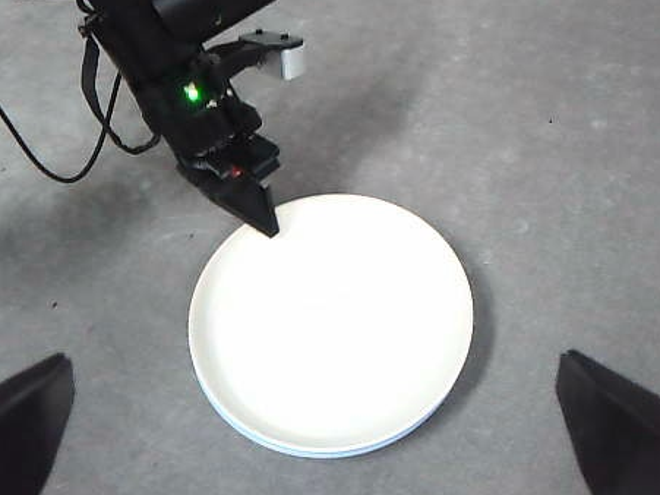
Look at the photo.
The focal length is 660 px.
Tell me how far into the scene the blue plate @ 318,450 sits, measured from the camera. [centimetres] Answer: About 43.2 cm.
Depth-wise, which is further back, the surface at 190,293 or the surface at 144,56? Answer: The surface at 190,293, by depth.
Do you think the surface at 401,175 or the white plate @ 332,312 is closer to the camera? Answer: The white plate @ 332,312 is closer to the camera.
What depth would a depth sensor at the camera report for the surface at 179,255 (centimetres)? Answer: 55.3 cm or so.
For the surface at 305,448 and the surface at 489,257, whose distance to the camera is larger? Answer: I'd go with the surface at 489,257.
